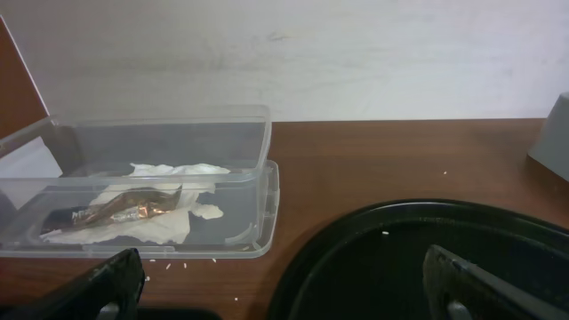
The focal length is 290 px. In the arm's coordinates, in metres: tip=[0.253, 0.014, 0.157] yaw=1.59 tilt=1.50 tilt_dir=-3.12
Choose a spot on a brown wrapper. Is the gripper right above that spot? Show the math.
Brown wrapper: at (124, 212)
Where the gripper would land: below the picture
Gap right in the picture ≈ -0.189 m
Gap up in the picture ≈ 0.194 m
Picture right, in the arm's axes = (cos(yaw), sin(yaw)) = (cos(1.59), sin(1.59)) = (-0.019, 1.000)
Picture up, in the arm's axes = (-sin(yaw), cos(yaw)) = (-1.000, -0.019)
Move = gap right × picture right + gap up × picture up = -0.189 × (-0.019, 1.000) + 0.194 × (-1.000, -0.019) = (-0.190, -0.193) m
Target = tip + move = (0.253, 0.014) + (-0.190, -0.193) = (0.063, -0.179) m
Length of the move = √((-0.190)² + (-0.193)²) = 0.271 m
Lined up (within 0.02 m)? 0.271 ≥ 0.02, so no
